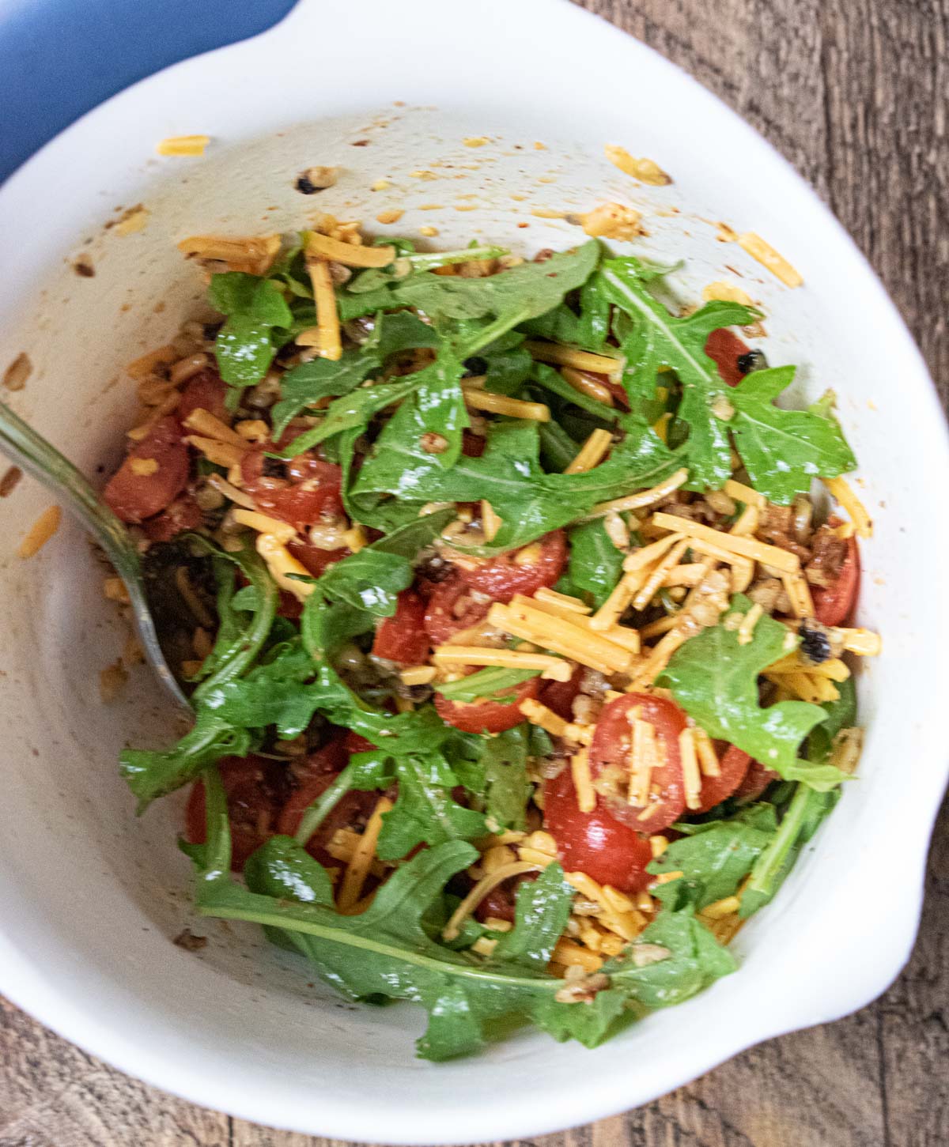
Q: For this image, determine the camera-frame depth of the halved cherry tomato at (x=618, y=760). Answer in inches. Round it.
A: 10 in.
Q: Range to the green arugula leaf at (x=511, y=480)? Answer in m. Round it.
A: 0.26 m.
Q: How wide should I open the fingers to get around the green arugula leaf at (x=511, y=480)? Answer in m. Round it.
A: 0.02 m.
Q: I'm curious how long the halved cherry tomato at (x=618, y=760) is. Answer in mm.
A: 25 mm.
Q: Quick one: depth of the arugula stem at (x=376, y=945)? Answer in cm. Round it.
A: 26 cm.
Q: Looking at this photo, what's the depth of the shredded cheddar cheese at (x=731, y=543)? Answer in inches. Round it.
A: 10 in.
